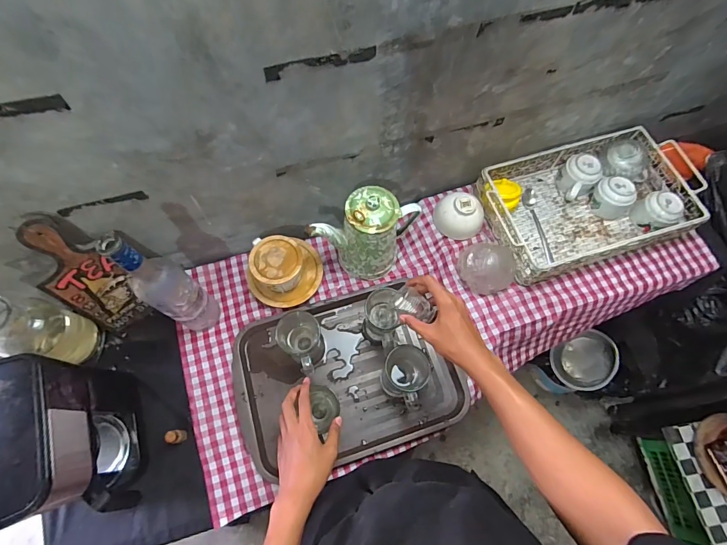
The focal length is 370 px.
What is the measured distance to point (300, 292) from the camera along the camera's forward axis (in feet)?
2.54

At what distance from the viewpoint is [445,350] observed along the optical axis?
51.5 cm

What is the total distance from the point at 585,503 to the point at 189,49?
2.080ft

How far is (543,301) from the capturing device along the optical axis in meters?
0.78

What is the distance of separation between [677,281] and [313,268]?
794 mm

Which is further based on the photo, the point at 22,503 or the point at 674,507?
the point at 674,507

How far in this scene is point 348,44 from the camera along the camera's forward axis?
46.9 cm

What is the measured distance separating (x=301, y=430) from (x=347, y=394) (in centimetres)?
21.5

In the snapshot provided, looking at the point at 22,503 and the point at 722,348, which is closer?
the point at 22,503

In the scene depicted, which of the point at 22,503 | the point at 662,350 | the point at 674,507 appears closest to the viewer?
the point at 22,503

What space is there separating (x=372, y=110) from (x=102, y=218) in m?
0.47

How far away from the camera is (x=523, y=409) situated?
0.44 meters

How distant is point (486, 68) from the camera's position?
576 millimetres

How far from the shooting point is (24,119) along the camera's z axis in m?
0.43

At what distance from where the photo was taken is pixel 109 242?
1.582ft

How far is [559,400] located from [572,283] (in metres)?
0.88

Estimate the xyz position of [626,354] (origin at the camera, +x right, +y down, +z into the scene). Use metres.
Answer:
(0.873, 0.273, 1.242)

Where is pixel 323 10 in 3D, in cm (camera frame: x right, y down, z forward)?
(-4.5, -29.5, 42.1)

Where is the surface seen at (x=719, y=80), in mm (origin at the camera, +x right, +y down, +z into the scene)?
(804, -434, 846)

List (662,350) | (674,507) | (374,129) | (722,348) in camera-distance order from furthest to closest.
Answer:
(674,507) > (662,350) > (722,348) > (374,129)

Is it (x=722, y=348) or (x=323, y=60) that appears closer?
(x=323, y=60)

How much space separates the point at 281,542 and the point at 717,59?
1.15 meters

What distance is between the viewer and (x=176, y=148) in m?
0.53
